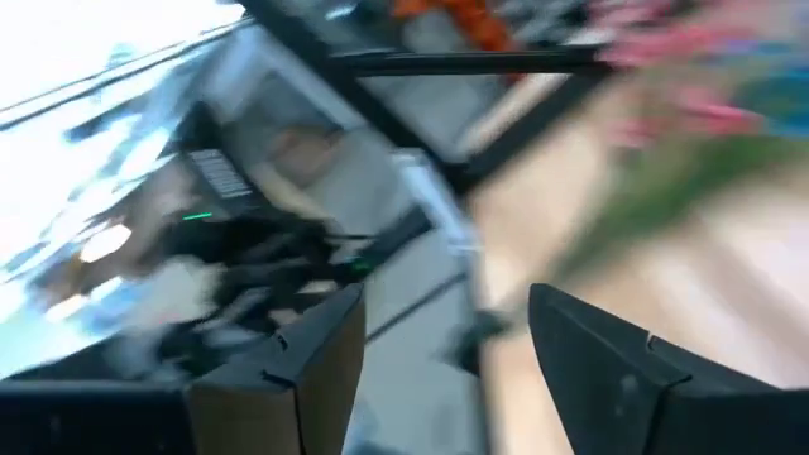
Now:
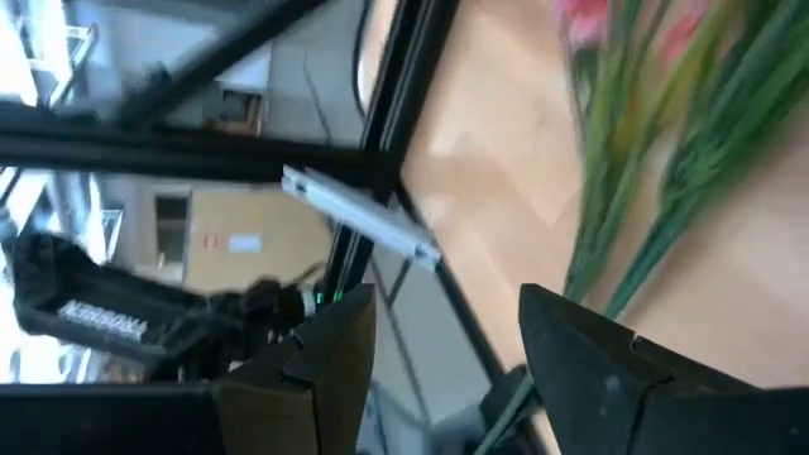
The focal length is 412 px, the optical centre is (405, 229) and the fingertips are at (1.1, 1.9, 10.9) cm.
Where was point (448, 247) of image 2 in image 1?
[490, 248]
